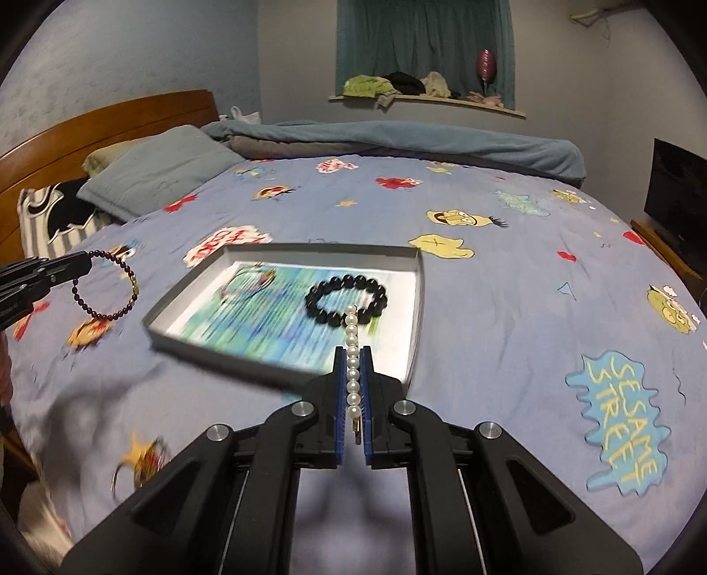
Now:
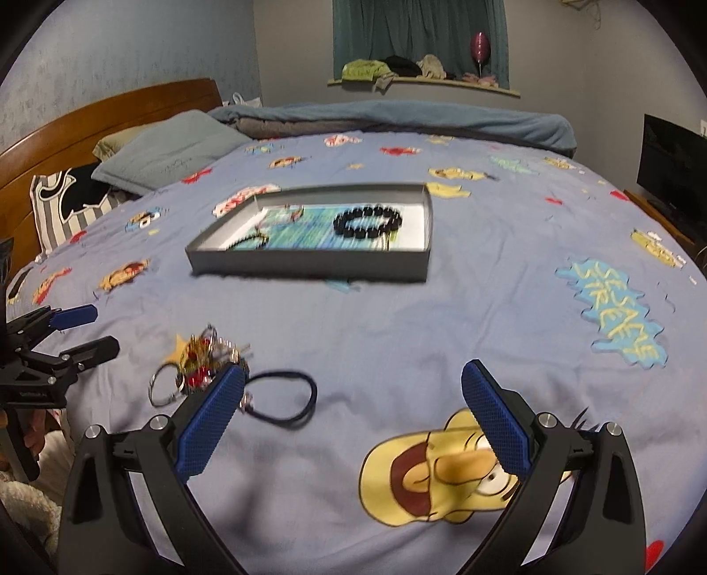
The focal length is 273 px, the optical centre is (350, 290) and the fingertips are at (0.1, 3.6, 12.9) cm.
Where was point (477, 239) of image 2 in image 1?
[477, 327]
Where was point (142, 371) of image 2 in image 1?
[104, 464]
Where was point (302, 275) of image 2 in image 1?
[259, 381]
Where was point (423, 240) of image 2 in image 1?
[409, 342]
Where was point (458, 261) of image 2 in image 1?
[450, 367]
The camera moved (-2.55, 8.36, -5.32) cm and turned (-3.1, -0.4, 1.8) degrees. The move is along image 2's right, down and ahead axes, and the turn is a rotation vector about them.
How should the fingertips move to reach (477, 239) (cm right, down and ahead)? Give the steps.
Same point in image 1: (477, 327)
Lens distortion: too large to triangulate
Depth by eye ≈ 29.7 cm
Right of the camera ≈ 15.3 cm
Down from the camera ≈ -6.0 cm
Offset = (right, down, depth) - fingertips = (15.3, -6.0, 29.7) - (0.1, 3.6, 12.9) = (15.2, -9.6, 16.8) cm
Would the fingertips close on that exact spot? no
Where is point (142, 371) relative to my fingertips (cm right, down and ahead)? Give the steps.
Same point in image 1: (104, 464)
Lens distortion: too large to triangulate
Depth by eye ≈ 19.5 cm
Right of the camera ≈ -19.8 cm
Down from the camera ≈ 7.8 cm
Offset = (right, down, depth) - fingertips = (-19.8, 7.8, 19.5) - (0.1, 3.6, 12.9) = (-19.9, 4.2, 6.6) cm
Would the fingertips close on that exact spot? no
